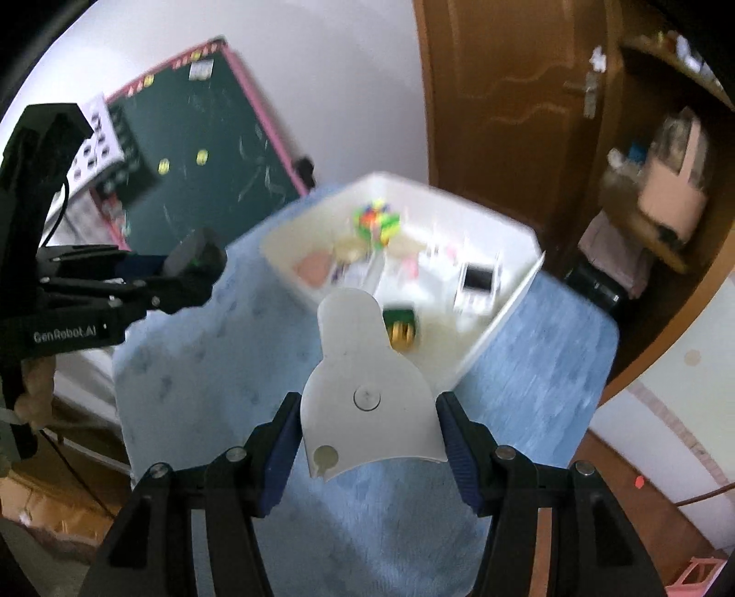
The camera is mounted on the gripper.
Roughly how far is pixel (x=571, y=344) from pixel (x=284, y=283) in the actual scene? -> Approximately 15.4 inches.
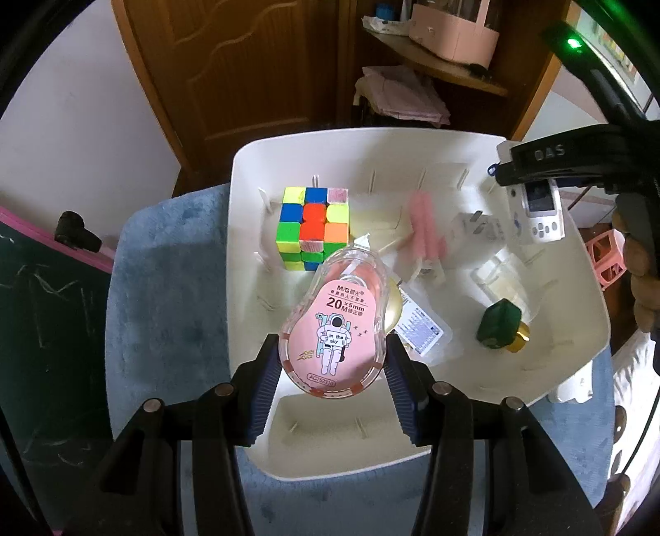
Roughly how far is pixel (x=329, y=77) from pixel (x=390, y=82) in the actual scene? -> Approximately 11.9 inches.
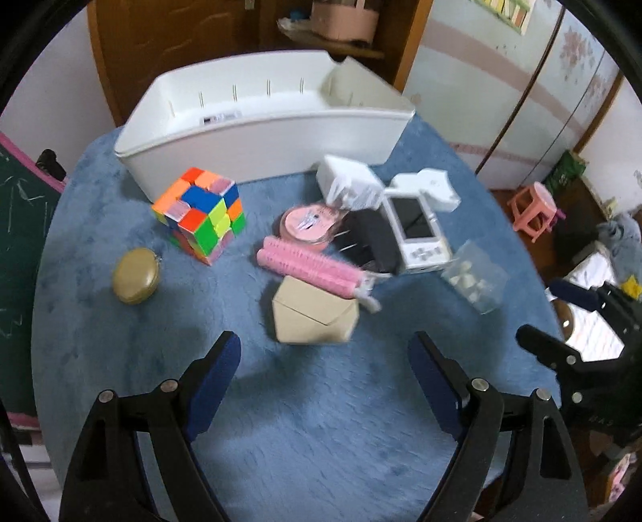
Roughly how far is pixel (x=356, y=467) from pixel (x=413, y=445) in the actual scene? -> Approximately 2.1 inches.
